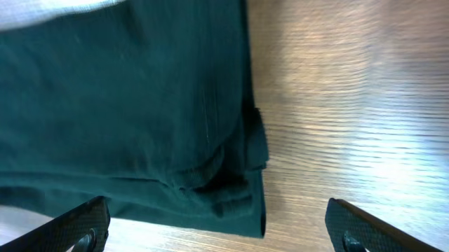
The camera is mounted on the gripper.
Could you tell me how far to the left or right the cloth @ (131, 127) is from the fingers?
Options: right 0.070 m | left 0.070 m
left 0.070 m
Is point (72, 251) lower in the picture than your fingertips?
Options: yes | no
yes
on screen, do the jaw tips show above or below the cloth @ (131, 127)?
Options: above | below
below
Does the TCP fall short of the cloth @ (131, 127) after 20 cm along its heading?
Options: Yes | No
No
